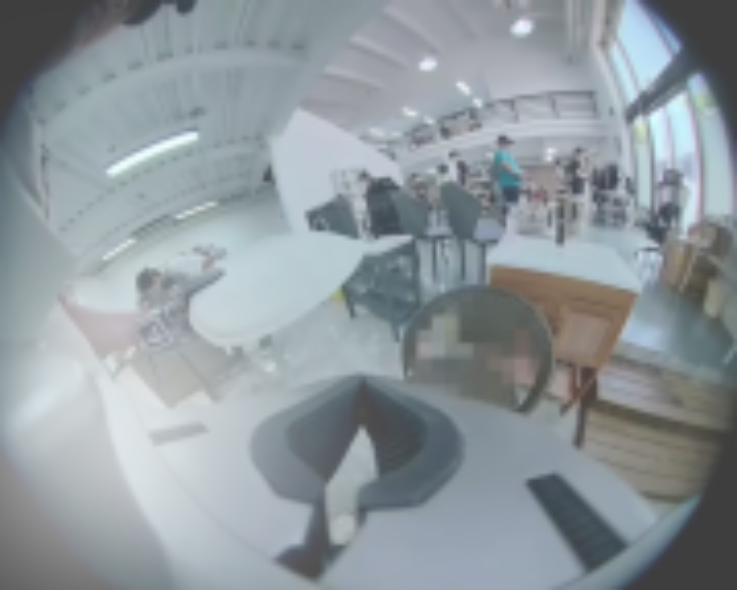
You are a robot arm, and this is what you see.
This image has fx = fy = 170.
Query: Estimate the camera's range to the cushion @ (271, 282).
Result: 0.219m
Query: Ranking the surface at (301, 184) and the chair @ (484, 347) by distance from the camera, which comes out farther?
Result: the surface at (301, 184)
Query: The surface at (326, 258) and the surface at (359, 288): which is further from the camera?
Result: the surface at (359, 288)
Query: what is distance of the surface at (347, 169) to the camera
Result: 3.787m
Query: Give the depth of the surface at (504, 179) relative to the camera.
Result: 2.064m
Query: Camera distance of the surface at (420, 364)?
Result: 0.701m
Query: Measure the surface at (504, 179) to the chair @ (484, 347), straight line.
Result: 2.972m
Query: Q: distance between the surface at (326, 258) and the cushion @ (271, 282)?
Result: 0.084m
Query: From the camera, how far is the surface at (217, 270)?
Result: 0.272m
